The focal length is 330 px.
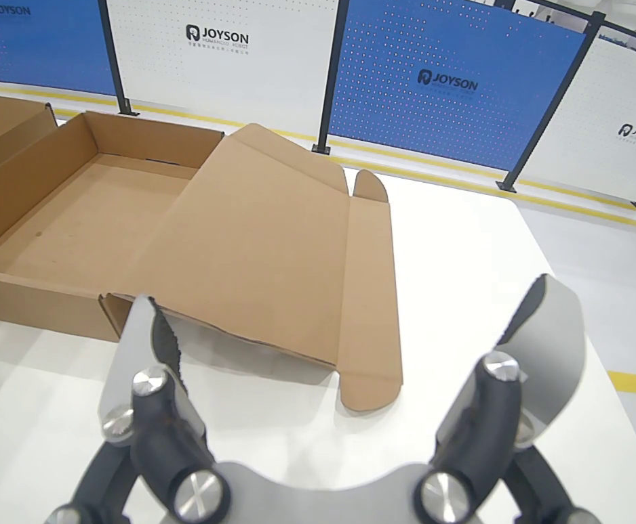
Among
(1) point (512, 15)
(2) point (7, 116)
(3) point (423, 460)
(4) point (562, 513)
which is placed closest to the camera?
(4) point (562, 513)

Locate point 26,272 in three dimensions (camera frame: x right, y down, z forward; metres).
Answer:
(-0.309, 0.011, 0.337)

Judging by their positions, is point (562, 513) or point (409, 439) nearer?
point (562, 513)

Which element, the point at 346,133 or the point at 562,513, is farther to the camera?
the point at 346,133

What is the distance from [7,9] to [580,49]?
3.754 meters

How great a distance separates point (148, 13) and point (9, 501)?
271.6 centimetres

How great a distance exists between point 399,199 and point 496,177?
8.143ft

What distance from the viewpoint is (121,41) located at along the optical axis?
221.1 centimetres

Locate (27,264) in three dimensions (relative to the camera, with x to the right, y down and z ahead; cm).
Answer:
(-31.5, 0.2, 34.5)

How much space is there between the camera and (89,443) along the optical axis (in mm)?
234

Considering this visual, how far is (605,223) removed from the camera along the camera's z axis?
7.498ft

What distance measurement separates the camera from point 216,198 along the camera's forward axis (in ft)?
1.242

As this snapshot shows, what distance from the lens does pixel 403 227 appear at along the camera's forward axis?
487mm

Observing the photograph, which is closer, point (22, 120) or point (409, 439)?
point (409, 439)

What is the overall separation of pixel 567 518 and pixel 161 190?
1.698 ft

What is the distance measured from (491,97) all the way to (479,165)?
1.683 feet

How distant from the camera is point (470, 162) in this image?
247.7 centimetres

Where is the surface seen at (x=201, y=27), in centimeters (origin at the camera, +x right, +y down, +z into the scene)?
(-74.9, -150.7, 210.7)

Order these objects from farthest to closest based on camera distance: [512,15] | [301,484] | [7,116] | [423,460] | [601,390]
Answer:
1. [512,15]
2. [7,116]
3. [601,390]
4. [423,460]
5. [301,484]

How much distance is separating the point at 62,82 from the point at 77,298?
10.278 ft

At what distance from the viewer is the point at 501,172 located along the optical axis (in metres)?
2.561

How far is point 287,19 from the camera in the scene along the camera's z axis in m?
2.026

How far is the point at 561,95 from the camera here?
2.056 m
